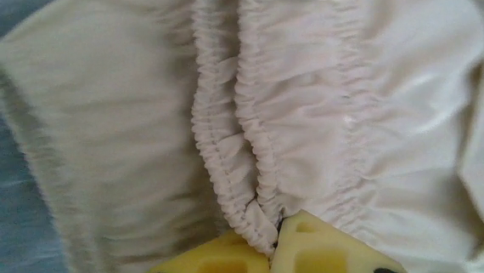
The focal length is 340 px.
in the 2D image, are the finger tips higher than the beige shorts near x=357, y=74 No.
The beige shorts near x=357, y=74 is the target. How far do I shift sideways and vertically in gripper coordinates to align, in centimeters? You'd move 3.2 cm right and 2.9 cm up.
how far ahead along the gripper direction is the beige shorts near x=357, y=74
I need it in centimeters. Around 5.0 cm to go.
